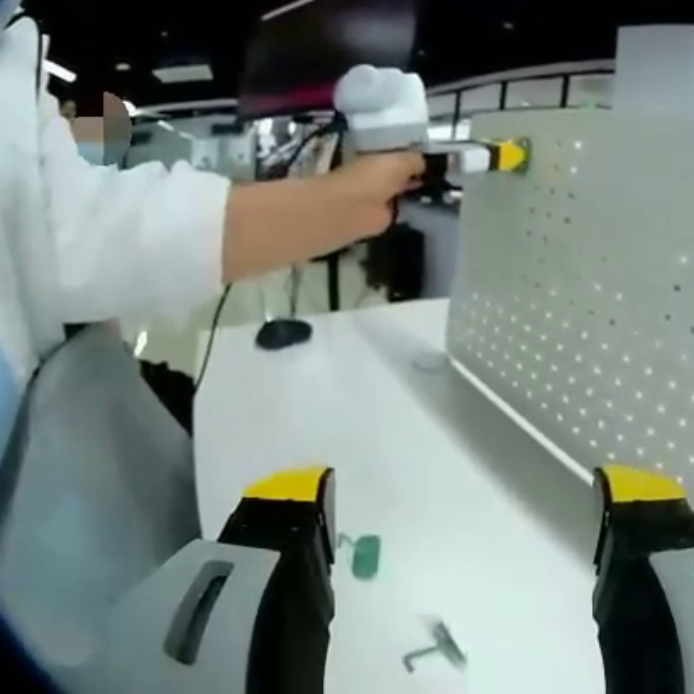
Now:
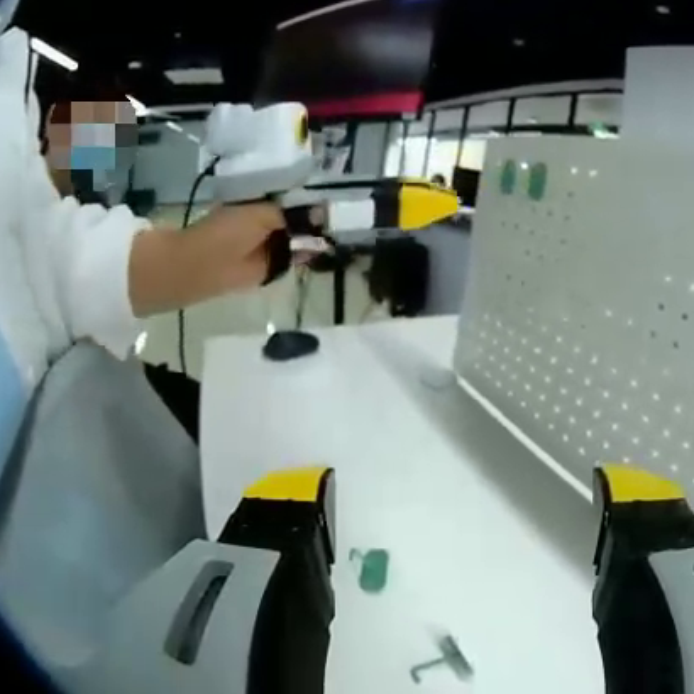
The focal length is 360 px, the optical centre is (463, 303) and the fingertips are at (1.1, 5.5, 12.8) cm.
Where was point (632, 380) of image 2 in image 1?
[624, 355]
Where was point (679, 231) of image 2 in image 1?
[670, 201]
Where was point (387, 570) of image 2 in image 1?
[379, 557]
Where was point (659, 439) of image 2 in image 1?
[654, 416]
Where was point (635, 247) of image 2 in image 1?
[626, 220]
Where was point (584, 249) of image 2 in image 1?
[578, 225]
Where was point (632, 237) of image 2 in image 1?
[623, 210]
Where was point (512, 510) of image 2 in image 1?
[506, 492]
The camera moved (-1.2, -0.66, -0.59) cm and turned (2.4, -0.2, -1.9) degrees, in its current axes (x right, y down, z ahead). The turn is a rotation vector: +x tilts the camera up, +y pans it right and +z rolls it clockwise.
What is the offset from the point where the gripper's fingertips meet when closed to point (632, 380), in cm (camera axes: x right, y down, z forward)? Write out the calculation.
In image 1: (624, 355)
Lens distortion: too large to triangulate
Estimated depth: about 30.6 cm
Right of the camera: about 15.8 cm
Down from the camera: about 7.2 cm
From the fingertips = (right, down, depth) - fingertips = (15.8, 7.2, 30.6) - (1.1, 5.5, 12.8) = (14.7, 1.7, 17.8) cm
Between the fingers? no
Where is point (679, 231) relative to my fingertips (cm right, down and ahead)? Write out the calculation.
In image 1: (670, 201)
Lens distortion: too large to triangulate
Estimated depth: about 25.8 cm
Right of the camera: about 18.1 cm
Down from the camera: about -6.1 cm
From the fingertips = (right, down, depth) - fingertips = (18.1, -6.1, 25.8) - (1.1, 5.5, 12.8) = (17.0, -11.6, 13.0) cm
Between the fingers? no
